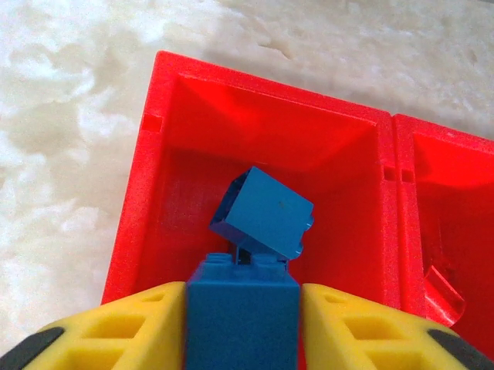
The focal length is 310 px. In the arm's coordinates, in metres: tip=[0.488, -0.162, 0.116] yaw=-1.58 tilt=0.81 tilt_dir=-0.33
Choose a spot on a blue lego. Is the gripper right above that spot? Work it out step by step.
Blue lego: pixel (242, 306)
Going straight down, the gripper lands at: (244, 298)
Gap right in the image ≈ -0.004 m
Gap up in the image ≈ -0.001 m
Image right, in the arm's axes = (cos(yaw), sin(yaw)) = (cos(-1.58), sin(-1.58)) = (-0.009, -1.000)
Image up, in the arm's axes = (-sin(yaw), cos(yaw)) = (1.000, -0.009)
Move = gap right · image right + gap up · image up = -0.004 · (-0.009, -1.000) + (-0.001) · (1.000, -0.009) = (-0.001, 0.004) m
New position = tip + move = (0.488, -0.162) + (-0.001, 0.004) = (0.487, -0.158) m
Distance to move = √((-0.001)² + 0.004²) = 0.004 m
Lined up (within 0.02 m)? 0.004 < 0.02, so yes
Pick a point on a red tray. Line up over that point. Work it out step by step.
Red tray: pixel (217, 121)
Going straight down, the gripper lands at: (244, 298)
Gap right in the image ≈ -0.001 m
Gap up in the image ≈ 0.085 m
Image right, in the arm's axes = (cos(yaw), sin(yaw)) = (cos(-1.58), sin(-1.58)) = (-0.009, -1.000)
Image up, in the arm's axes = (-sin(yaw), cos(yaw)) = (1.000, -0.009)
Move = gap right · image right + gap up · image up = -0.001 · (-0.009, -1.000) + 0.085 · (1.000, -0.009) = (0.085, 0.000) m
New position = tip + move = (0.488, -0.162) + (0.085, 0.000) = (0.573, -0.162) m
Distance to move = √(0.085² + 0.000²) = 0.085 m
Lined up already (within 0.02 m)? 0.085 ≥ 0.02, so no
